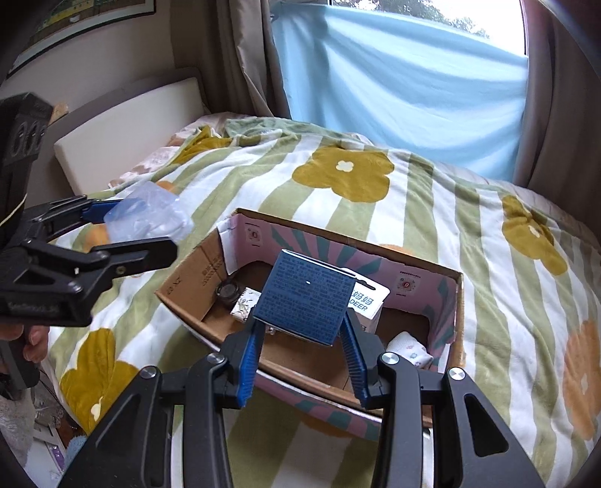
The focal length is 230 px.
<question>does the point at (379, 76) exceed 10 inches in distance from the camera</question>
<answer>Yep.</answer>
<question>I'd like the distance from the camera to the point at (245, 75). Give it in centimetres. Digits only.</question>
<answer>67.6</answer>
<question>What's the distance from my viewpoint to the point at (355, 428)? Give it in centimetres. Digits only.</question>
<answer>18.5</answer>
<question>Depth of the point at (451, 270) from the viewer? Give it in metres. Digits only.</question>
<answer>0.216</answer>
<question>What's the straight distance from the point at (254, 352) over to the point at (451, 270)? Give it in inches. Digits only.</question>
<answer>8.9</answer>
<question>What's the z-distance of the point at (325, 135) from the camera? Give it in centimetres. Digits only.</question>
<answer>68.1</answer>
